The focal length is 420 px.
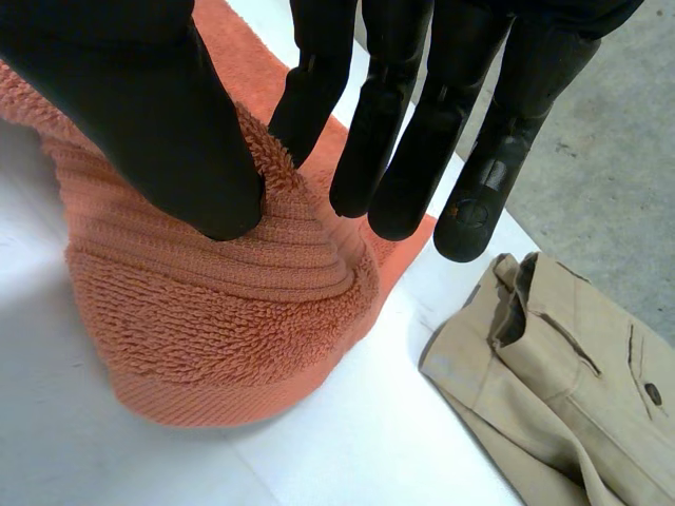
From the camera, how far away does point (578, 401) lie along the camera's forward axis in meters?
0.22

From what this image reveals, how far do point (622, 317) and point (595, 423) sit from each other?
161 millimetres

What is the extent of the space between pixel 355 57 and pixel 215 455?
1.742 ft

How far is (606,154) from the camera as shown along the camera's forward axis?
1.718 ft

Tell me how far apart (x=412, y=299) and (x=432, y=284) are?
0.122ft

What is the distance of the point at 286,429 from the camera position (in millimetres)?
164

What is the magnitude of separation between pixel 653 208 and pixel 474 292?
34.4 centimetres

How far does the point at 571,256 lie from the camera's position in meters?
0.58

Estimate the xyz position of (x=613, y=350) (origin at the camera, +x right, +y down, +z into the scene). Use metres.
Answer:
(0.194, 0.070, 0.285)

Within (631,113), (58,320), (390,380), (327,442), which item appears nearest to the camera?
(58,320)

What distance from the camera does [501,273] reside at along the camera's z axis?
38.1cm

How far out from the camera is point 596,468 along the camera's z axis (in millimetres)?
214

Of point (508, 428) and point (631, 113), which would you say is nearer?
point (508, 428)

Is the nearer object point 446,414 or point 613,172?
point 446,414

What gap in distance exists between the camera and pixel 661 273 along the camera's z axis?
21.32 inches

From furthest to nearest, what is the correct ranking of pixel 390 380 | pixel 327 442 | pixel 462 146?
pixel 462 146 → pixel 390 380 → pixel 327 442

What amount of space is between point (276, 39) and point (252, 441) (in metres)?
0.37

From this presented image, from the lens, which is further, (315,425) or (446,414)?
(446,414)

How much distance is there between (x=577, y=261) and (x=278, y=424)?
0.56m

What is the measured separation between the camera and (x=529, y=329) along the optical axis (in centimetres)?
22.8

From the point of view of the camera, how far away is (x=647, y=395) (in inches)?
11.11

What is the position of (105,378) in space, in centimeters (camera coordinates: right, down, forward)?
(-7.3, 4.2, 13.2)

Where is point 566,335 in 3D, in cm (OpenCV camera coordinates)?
(13.5, 5.0, 24.0)
